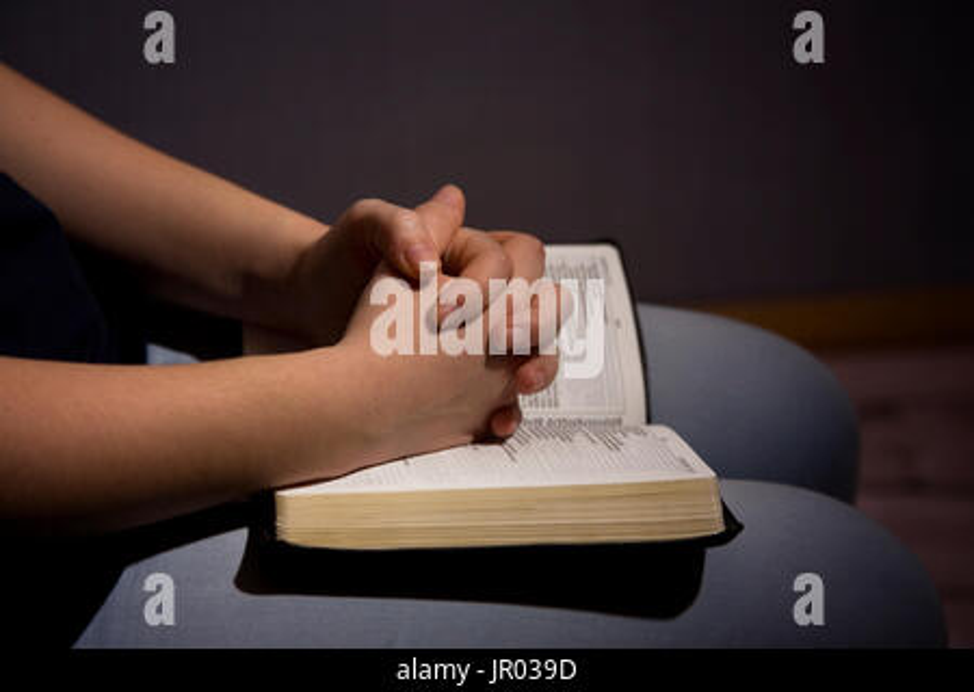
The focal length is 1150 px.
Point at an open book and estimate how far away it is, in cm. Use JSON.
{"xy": [544, 461], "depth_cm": 55.8}
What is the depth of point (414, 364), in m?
0.547
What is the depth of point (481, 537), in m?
0.519
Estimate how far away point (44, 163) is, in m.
0.654
